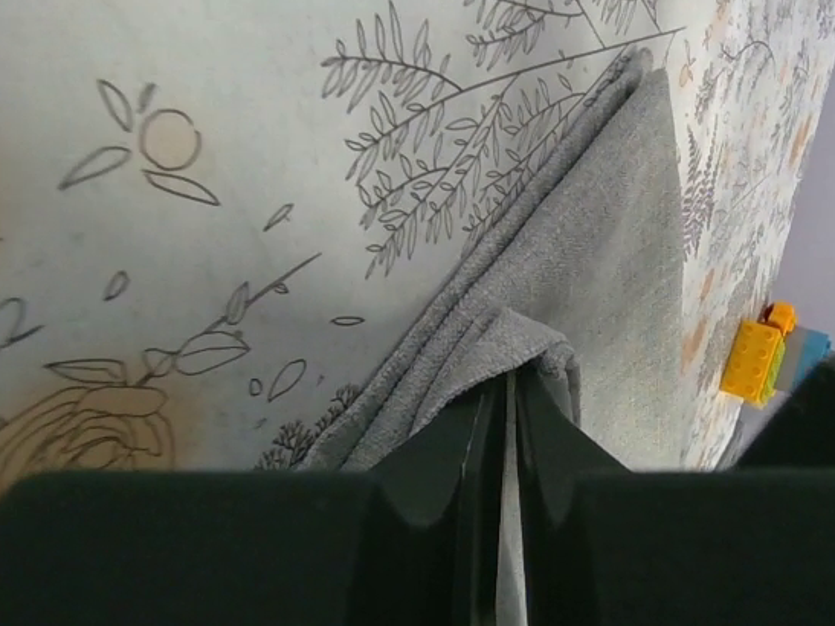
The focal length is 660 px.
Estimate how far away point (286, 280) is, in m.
0.102
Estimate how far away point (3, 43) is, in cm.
6.2
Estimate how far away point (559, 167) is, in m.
0.172
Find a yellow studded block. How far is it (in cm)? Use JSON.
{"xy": [756, 348], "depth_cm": 55.1}
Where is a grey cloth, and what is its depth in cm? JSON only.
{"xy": [557, 300], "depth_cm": 18.4}
